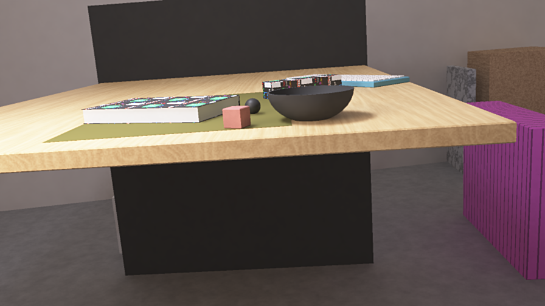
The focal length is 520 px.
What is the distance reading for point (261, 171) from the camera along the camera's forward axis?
7.361 feet

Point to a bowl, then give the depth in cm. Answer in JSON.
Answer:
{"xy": [311, 102], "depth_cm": 76.6}

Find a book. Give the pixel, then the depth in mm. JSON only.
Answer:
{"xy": [160, 110], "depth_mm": 901}

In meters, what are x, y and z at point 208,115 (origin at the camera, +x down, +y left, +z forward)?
(-0.066, 0.111, 0.912)

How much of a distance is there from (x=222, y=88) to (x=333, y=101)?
0.772 meters

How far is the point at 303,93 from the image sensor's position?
89.3 centimetres

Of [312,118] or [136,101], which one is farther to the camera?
[136,101]

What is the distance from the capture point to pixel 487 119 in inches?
28.29

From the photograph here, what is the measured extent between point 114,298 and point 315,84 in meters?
1.452

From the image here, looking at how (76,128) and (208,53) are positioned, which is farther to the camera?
(208,53)

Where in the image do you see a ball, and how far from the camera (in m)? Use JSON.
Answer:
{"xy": [253, 105], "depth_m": 0.916}

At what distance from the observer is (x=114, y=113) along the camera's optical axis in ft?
3.075

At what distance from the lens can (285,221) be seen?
2289mm

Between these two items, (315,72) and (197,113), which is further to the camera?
(315,72)

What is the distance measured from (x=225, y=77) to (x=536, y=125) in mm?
1196

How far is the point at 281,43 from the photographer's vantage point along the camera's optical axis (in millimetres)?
2124

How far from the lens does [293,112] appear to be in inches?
30.99

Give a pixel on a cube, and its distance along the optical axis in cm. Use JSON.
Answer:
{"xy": [236, 117], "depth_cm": 78.4}

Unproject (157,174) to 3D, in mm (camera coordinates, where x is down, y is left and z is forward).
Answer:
(94, 498, 2264)

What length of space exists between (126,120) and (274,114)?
264mm

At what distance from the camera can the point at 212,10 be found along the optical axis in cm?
210.6
